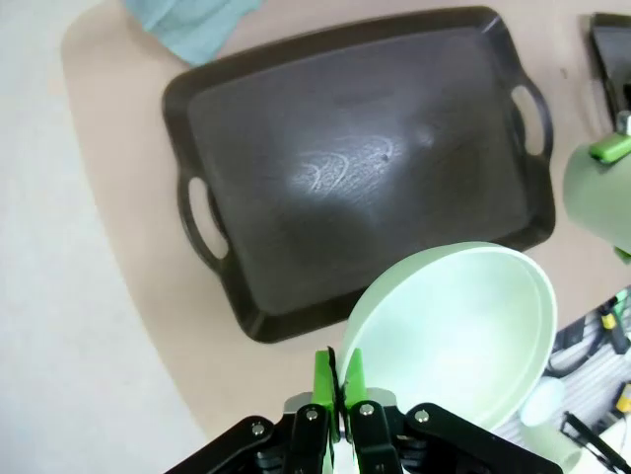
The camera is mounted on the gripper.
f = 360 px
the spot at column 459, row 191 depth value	0.385 metres
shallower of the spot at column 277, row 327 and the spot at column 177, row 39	The spot at column 177, row 39
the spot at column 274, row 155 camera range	0.350 metres
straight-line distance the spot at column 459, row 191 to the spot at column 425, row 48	0.168 metres
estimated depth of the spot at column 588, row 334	0.636 metres
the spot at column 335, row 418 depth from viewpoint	0.107 metres
